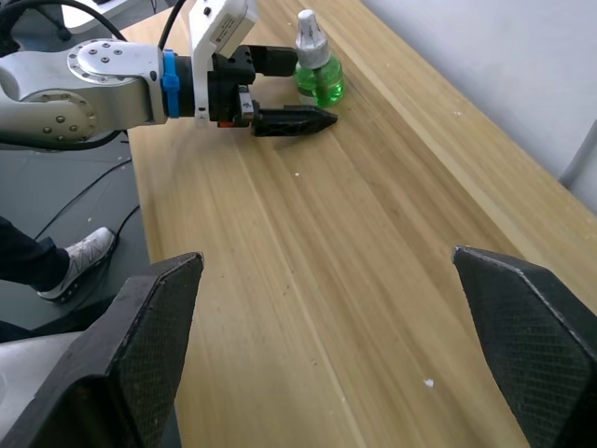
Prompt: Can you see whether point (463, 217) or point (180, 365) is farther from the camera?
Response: Point (463, 217)

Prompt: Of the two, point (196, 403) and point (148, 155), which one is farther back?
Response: Point (148, 155)

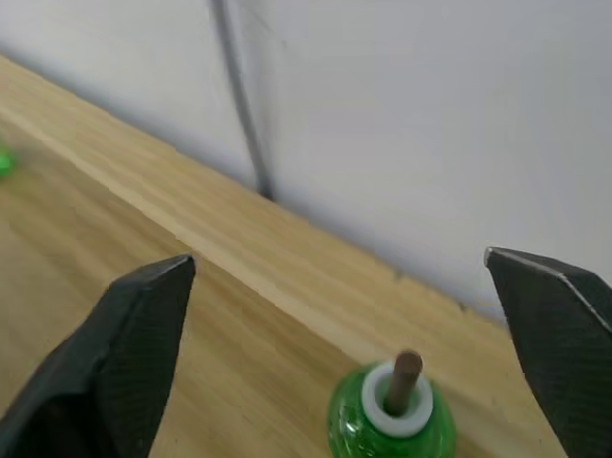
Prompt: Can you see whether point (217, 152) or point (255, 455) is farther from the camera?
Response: Point (217, 152)

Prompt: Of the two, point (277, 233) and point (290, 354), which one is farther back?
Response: Point (277, 233)

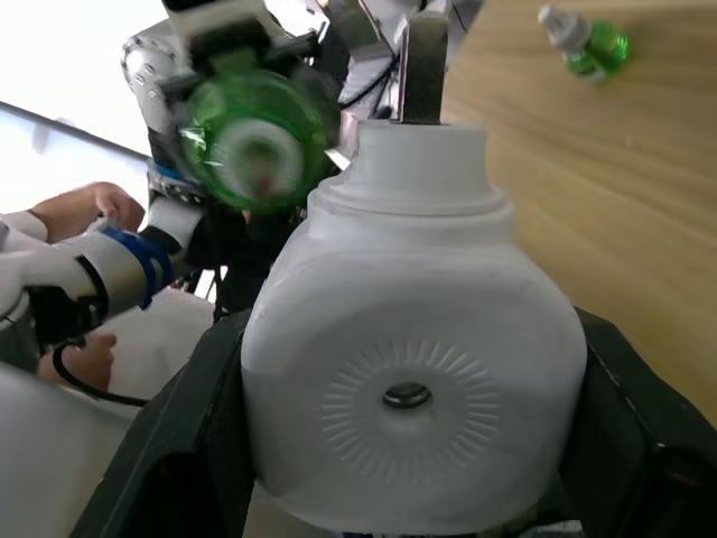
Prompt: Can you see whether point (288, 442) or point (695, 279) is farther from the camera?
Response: Point (695, 279)

